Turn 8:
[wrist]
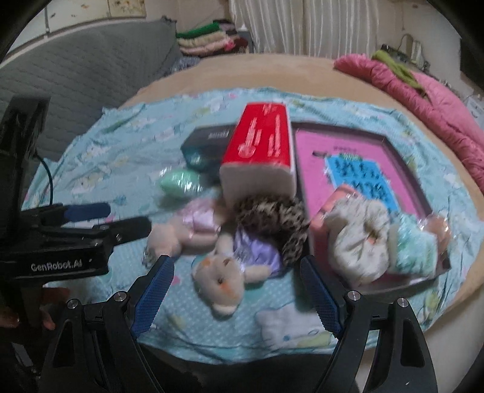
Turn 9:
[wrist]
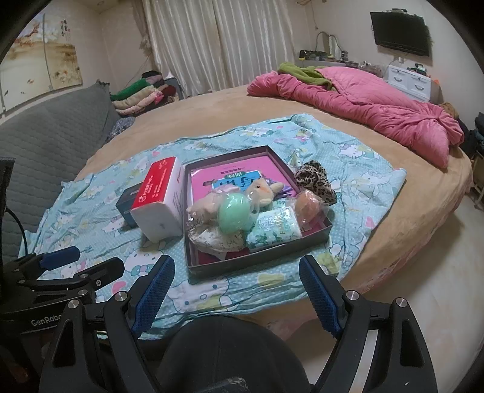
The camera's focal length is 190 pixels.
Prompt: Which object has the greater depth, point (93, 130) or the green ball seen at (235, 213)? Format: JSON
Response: {"answer": "point (93, 130)"}

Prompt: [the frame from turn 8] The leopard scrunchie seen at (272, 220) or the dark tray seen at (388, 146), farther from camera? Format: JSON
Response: {"answer": "dark tray"}

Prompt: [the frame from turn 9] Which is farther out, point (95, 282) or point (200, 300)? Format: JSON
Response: {"answer": "point (200, 300)"}

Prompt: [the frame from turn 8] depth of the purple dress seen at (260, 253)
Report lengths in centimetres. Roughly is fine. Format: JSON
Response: {"answer_cm": 18}

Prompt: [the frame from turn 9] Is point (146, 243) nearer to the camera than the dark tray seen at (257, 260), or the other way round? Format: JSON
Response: {"answer": "dark tray seen at (257, 260)"}

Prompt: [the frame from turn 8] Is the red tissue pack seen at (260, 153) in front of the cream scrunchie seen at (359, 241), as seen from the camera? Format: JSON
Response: {"answer": false}

